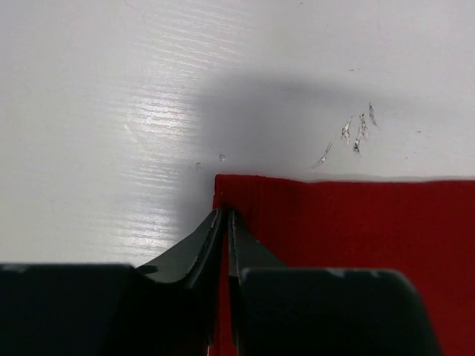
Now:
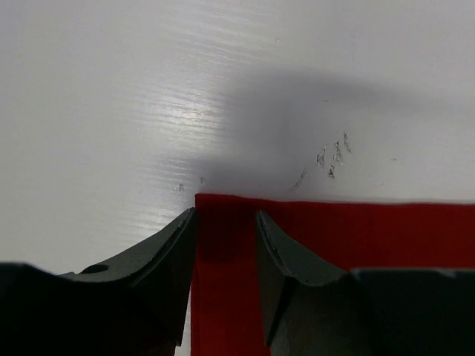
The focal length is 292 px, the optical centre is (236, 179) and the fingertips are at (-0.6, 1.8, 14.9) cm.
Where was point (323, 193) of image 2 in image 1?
[348, 170]
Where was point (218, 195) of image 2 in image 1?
[240, 176]
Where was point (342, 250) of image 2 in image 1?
[368, 230]
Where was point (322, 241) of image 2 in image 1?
[348, 221]
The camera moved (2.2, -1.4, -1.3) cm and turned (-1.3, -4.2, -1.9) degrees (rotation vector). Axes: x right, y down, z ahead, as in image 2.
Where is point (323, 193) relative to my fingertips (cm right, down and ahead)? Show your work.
Match in image 1: (348, 170)
Lens distortion: small
Without the rotation = (348, 170) rotated by (1.3, 4.2, 1.9) degrees = (374, 167)
Shift in x = 374 - 323 = 51 px
Pixels from centre = 374 - 236 = 138 px
Depth = (focal length * move right - pixels from centre * move ahead) / shift = (292 * 2.2 - 138 * (-1.3)) / 51 = (642.4 - (-179.4)) / 51 = 821.8 / 51 = 16.1 cm
Right of the camera = (x - centre x) * depth / focal length = (323 - 236) * 16.1 / 292 = 4.8 cm
Down from the camera = (y - centre y) * depth / focal length = (193 - 179) * 16.1 / 292 = 0.8 cm
From the fingertips = (right, down, depth) - fingertips = (4.8, 0.8, 16.1) - (-0.6, 1.8, 14.9) = (5.4, -1.0, 1.2) cm
Between the fingers? no
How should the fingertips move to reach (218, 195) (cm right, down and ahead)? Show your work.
Match in image 1: (240, 176)
Lens distortion: small
Without the rotation = (240, 176) rotated by (1.3, 4.2, 1.9) degrees = (262, 170)
Shift in x = 262 - 218 = 44 px
Pixels from centre = 262 - 236 = 26 px
Depth = (focal length * move right - pixels from centre * move ahead) / shift = (292 * 2.2 - 26 * (-1.3)) / 44 = (642.4 - (-33.8)) / 44 = 676.2 / 44 = 15.4 cm
Right of the camera = (x - centre x) * depth / focal length = (218 - 236) * 15.4 / 292 = -0.9 cm
Down from the camera = (y - centre y) * depth / focal length = (195 - 179) * 15.4 / 292 = 0.8 cm
From the fingertips = (right, down, depth) - fingertips = (-0.9, 0.8, 15.4) - (-0.6, 1.8, 14.9) = (-0.3, -1.0, 0.5) cm
Between the fingers? maybe
